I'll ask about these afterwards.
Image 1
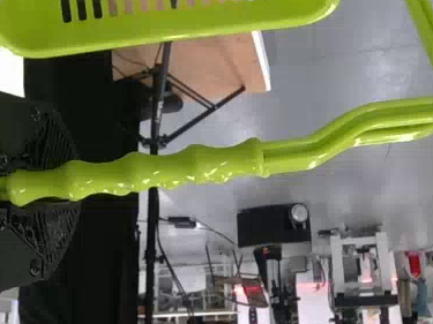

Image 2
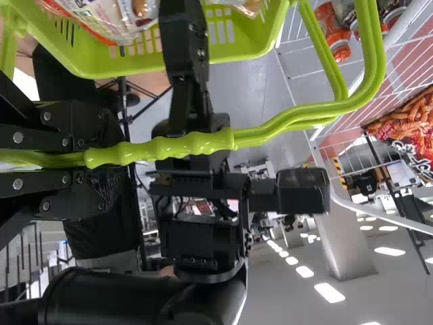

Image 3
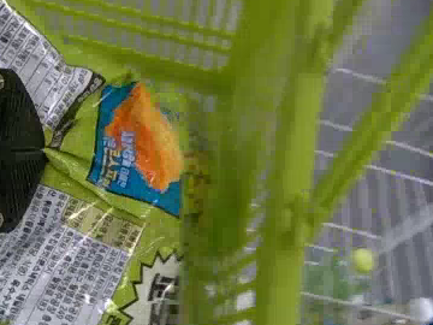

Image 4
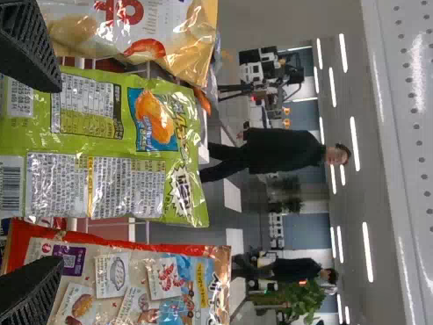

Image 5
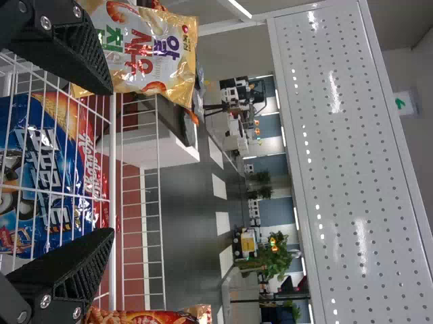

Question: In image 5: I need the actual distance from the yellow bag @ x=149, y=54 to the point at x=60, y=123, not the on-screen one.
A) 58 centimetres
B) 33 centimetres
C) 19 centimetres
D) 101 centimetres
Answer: C) 19 centimetres

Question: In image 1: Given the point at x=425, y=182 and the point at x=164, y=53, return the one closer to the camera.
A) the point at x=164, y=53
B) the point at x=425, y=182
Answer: A) the point at x=164, y=53

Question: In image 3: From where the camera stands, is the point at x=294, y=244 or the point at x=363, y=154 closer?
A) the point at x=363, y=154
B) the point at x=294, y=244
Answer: A) the point at x=363, y=154

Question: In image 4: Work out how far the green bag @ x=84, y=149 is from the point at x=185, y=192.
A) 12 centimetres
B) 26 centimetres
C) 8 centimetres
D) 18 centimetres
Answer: A) 12 centimetres

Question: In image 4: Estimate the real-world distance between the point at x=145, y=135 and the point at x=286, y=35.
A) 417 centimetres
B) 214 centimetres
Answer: B) 214 centimetres

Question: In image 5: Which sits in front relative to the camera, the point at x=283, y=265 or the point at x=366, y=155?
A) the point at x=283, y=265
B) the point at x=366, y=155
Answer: B) the point at x=366, y=155

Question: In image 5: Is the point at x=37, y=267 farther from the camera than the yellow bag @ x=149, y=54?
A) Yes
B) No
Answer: B) No

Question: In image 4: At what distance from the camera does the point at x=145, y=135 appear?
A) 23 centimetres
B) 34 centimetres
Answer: B) 34 centimetres

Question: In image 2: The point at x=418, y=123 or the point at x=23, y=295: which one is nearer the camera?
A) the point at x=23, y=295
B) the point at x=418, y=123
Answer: B) the point at x=418, y=123

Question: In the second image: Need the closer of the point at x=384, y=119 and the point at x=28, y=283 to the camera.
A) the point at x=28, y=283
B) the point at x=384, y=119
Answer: B) the point at x=384, y=119

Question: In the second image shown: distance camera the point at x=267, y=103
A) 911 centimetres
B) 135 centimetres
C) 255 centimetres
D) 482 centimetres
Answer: C) 255 centimetres

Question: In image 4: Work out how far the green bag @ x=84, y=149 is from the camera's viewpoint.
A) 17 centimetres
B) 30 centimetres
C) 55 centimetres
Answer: B) 30 centimetres

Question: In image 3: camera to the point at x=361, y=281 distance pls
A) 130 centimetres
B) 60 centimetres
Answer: B) 60 centimetres

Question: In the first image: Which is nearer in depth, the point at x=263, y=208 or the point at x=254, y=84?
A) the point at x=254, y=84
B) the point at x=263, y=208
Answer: A) the point at x=254, y=84

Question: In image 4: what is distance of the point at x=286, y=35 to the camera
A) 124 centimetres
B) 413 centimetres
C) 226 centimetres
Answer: C) 226 centimetres

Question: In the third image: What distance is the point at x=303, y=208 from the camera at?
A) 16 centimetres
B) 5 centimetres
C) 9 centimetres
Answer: A) 16 centimetres

